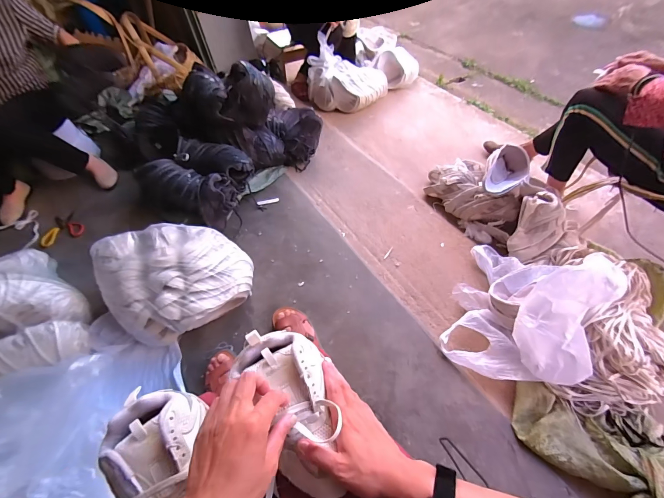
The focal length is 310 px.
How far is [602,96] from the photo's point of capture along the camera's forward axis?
89.4 cm

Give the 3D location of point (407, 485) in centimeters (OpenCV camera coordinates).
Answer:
(8.1, 25.2, 32.7)

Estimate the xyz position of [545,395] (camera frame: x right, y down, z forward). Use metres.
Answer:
(0.550, 0.377, 0.790)

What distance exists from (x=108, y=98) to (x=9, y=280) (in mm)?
1137

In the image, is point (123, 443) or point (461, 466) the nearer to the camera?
point (123, 443)

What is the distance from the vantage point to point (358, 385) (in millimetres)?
864

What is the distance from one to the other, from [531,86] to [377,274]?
1599 millimetres

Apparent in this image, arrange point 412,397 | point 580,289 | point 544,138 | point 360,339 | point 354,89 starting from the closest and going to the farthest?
point 580,289 → point 412,397 → point 360,339 → point 544,138 → point 354,89

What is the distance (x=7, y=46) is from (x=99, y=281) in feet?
2.832

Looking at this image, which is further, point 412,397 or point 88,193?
point 88,193

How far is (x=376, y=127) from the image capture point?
1598 millimetres

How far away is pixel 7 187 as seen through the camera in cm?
122.0

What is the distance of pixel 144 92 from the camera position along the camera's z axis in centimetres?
155.7

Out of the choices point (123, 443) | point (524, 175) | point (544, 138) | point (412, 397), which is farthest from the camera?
point (544, 138)

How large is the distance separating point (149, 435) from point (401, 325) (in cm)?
71.1

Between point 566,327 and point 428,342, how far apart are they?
13.19 inches

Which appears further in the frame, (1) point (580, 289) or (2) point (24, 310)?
(2) point (24, 310)

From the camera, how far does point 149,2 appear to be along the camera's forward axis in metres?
1.574

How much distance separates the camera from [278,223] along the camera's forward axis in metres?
1.204

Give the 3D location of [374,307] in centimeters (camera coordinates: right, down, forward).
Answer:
(13.6, 18.8, 97.9)

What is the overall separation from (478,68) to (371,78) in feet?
2.651

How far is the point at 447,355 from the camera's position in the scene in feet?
2.865

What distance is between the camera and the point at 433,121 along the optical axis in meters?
1.585
